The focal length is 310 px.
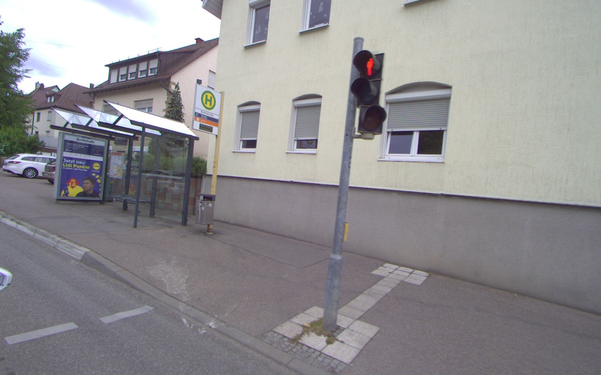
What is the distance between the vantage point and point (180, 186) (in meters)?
11.0

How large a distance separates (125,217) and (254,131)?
14.1 ft

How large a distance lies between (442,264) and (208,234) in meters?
5.15

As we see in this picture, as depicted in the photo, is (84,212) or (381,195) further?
(84,212)

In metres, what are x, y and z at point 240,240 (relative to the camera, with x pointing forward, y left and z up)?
(7.18, 1.43, -1.00)

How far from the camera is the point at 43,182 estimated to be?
18050mm

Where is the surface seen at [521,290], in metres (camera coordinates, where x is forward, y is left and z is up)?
(5.19, -3.68, -1.53)

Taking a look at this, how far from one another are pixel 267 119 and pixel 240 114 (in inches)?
51.7

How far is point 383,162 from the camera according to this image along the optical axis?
670cm

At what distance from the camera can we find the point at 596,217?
15.3 feet

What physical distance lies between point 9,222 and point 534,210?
10347 mm

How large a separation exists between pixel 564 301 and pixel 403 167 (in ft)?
11.0

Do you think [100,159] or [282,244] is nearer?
[282,244]

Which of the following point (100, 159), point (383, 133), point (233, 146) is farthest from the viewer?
point (100, 159)

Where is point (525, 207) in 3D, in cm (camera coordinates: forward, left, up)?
(519, -375, -19)

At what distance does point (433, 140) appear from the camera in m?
11.1

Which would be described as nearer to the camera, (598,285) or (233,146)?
(598,285)

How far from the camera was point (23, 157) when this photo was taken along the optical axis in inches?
751

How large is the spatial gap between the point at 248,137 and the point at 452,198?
19.9 feet

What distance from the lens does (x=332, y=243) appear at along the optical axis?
288 inches

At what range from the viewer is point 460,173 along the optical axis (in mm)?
5839

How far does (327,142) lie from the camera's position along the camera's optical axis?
7558mm

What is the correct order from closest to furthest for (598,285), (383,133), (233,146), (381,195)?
(383,133), (598,285), (381,195), (233,146)
